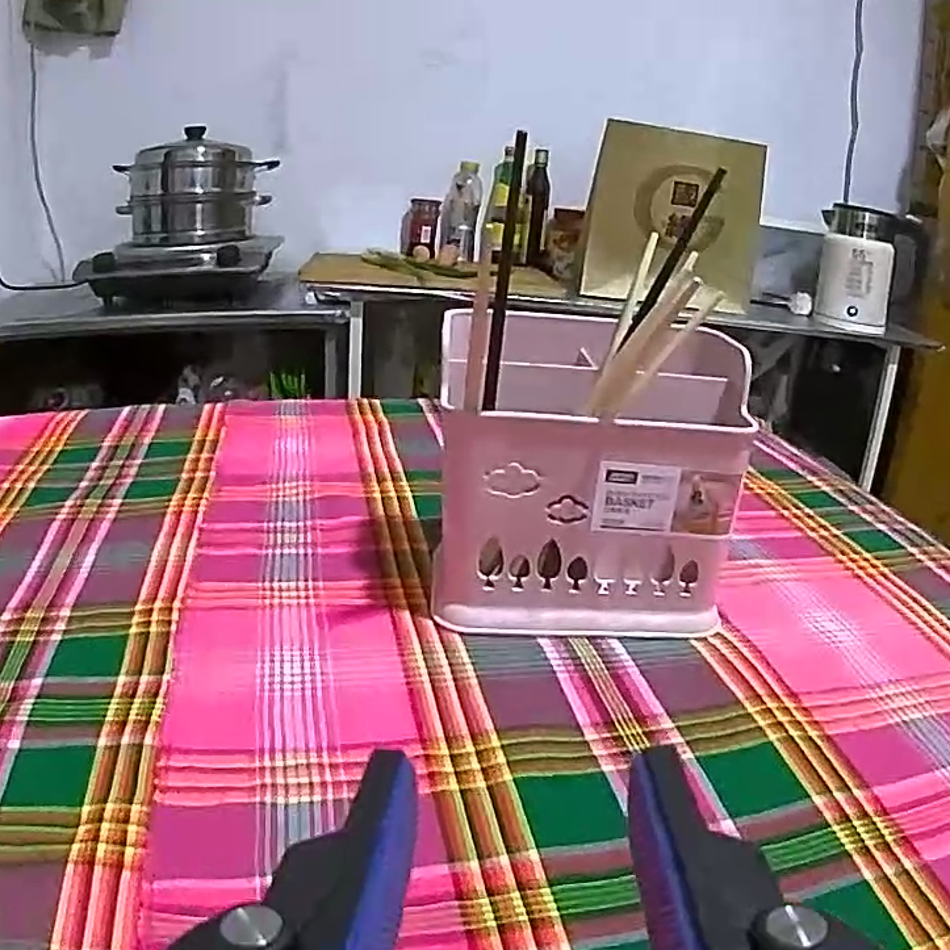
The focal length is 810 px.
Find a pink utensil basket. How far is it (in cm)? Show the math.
Location: (577, 522)
Edge pixels: (443, 470), (742, 482)
Size in pixels = sqrt((742 - 443)^2 + (482 - 470)^2) = 299 px
True size: about 13.9 cm
Distance from the camera = focal length * true size / size in pixels = 810 * 13.9 / 299 = 37.7 cm
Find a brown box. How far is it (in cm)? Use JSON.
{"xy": [649, 172], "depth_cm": 120.4}
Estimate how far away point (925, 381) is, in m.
1.51
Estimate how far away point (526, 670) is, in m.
0.36
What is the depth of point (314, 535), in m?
0.47
